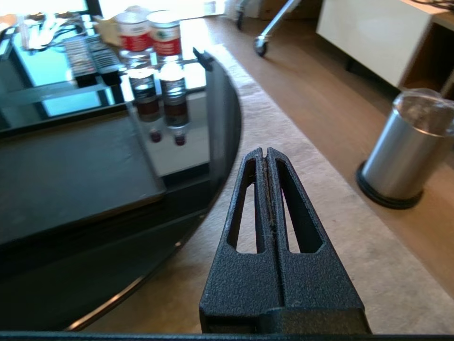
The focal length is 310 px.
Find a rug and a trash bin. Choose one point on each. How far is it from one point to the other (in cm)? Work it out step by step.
Rug: at (411, 307), depth ~ 80.2 cm
Trash bin: at (430, 121), depth ~ 93.5 cm
Offset across the image ~ 52.5 cm
Depth offset = 93.5 - 80.2 = 13.3 cm
Straight-line distance = sqrt(offset across the image**2 + depth offset**2) = sqrt(52.5**2 + 13.3**2) = 54.2 cm
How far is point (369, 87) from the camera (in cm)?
150.0
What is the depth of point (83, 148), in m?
0.517
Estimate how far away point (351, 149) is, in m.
1.207
